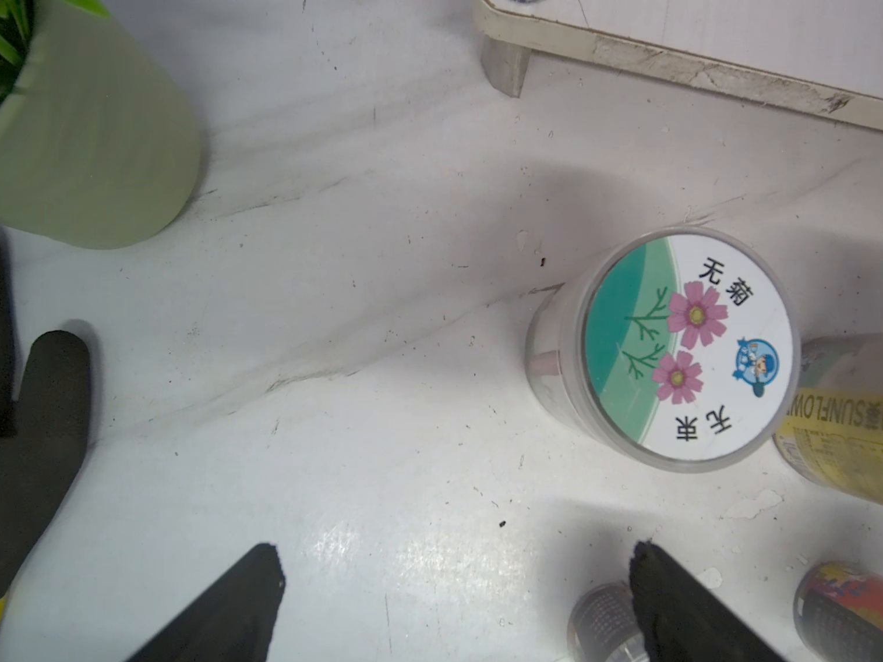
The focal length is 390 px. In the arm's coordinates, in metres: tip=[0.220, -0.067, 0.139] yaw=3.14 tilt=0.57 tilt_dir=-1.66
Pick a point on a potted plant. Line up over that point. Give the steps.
Potted plant: at (56, 144)
Spot straight below the gripper: (448, 463)
Gap right in the image ~ -0.143 m
Gap up in the image ~ 0.123 m
Image right, in the arm's axes = (cos(yaw), sin(yaw)) = (cos(3.14), sin(3.14)) = (-1.000, 0.002)
Image up, in the arm's axes = (-sin(yaw), cos(yaw)) = (-0.002, -1.000)
Move = gap right * image right + gap up * image up = -0.143 * (-1.000, 0.002) + 0.123 * (-0.002, -1.000) = (0.143, -0.123) m
New position = tip + move = (0.220, -0.067) + (0.143, -0.123) = (0.363, -0.190) m
Distance to move = sqrt(0.143**2 + (-0.123)**2) = 0.189 m
Already lined up (within 0.02 m)? 0.189 >= 0.02, so no
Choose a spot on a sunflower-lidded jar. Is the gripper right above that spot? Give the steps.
Sunflower-lidded jar: at (662, 350)
Spot straight below the gripper: (448, 463)
Gap right in the image ~ 0.072 m
Gap up in the image ~ 0.052 m
Image right, in the arm's axes = (cos(yaw), sin(yaw)) = (cos(3.14), sin(3.14)) = (-1.000, 0.002)
Image up, in the arm's axes = (-sin(yaw), cos(yaw)) = (-0.002, -1.000)
Move = gap right * image right + gap up * image up = 0.072 * (-1.000, 0.002) + 0.052 * (-0.002, -1.000) = (-0.072, -0.052) m
New position = tip + move = (0.220, -0.067) + (-0.072, -0.052) = (0.148, -0.119) m
Distance to move = sqrt((-0.072)**2 + (-0.052)**2) = 0.089 m
Lined up (within 0.02 m)? 0.089 >= 0.02, so no
